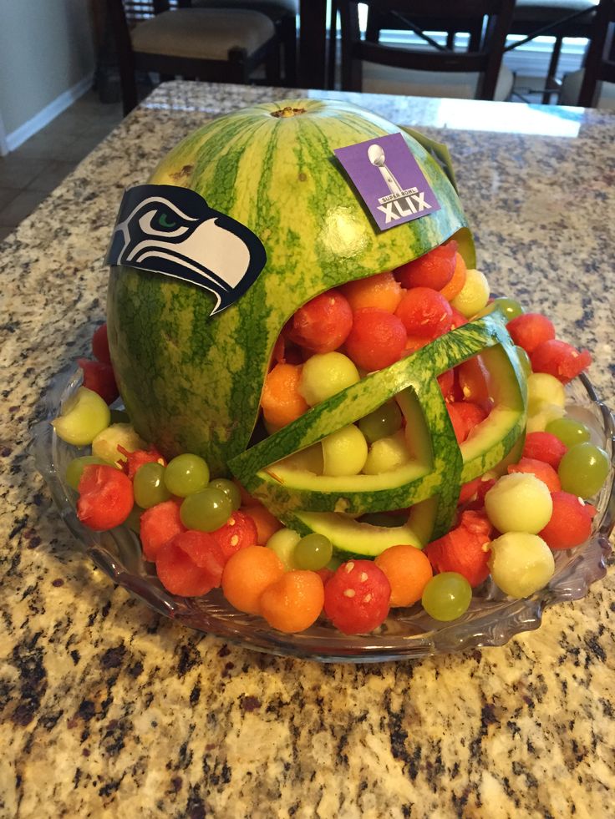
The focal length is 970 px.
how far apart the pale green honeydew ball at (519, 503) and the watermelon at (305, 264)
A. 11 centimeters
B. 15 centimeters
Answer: B. 15 centimeters
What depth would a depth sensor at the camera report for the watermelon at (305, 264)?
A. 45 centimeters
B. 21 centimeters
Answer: A. 45 centimeters
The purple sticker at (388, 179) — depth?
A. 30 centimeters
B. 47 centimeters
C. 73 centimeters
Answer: B. 47 centimeters
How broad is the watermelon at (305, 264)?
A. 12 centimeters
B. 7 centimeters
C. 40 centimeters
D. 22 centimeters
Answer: D. 22 centimeters
